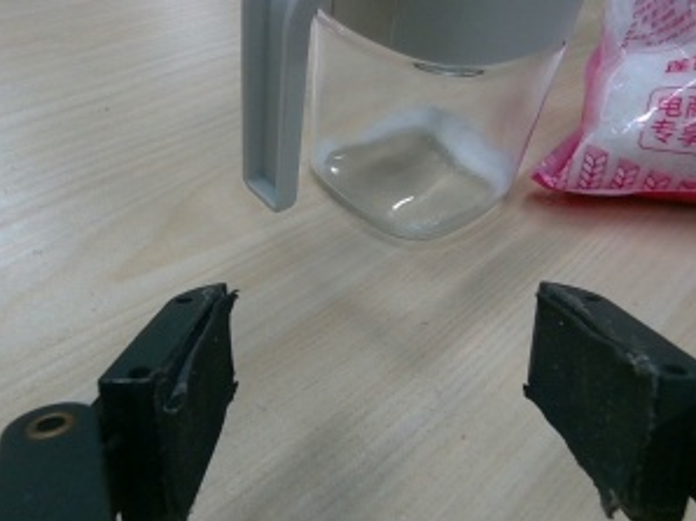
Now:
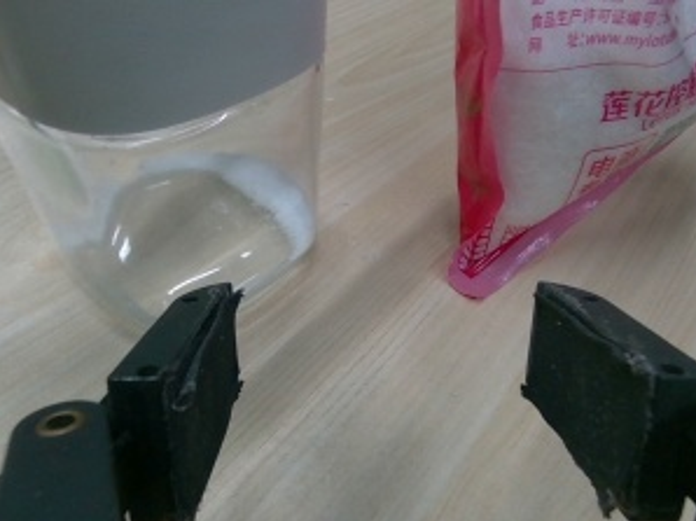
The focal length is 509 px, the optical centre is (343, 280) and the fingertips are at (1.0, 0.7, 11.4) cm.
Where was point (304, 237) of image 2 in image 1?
[504, 182]
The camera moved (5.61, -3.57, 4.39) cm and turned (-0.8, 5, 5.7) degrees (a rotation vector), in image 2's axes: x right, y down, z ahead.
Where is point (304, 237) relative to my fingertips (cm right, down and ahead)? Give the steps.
Match in image 1: (504, 182)
Lens distortion: small
Corrected for the turn = (504, 182) rotated by (0.8, -5, -5.7) degrees = (446, 164)
Shift in x = 446 − 304 = 142 px
Pixels from centre = 446 − 343 = 103 px
Depth = (focal length × move right − pixels from centre × move ahead) / shift = (509 × 5.61 − 103 × 4.39) / 142 = (2855.49 − 452.17) / 142 = 2403.32 / 142 = 16.9 cm
Right of the camera = (x − centre x) × depth / focal length = (304 − 343) × 16.9 / 509 = -1.3 cm
Down from the camera = (y − centre y) × depth / focal length = (237 − 280) × 16.9 / 509 = -1.4 cm
Offset = (right, down, depth) − fingertips = (-1.3, -1.4, 16.9) − (1.0, 0.7, 11.4) = (-2.3, -2.1, 5.5) cm
Between the fingers? no
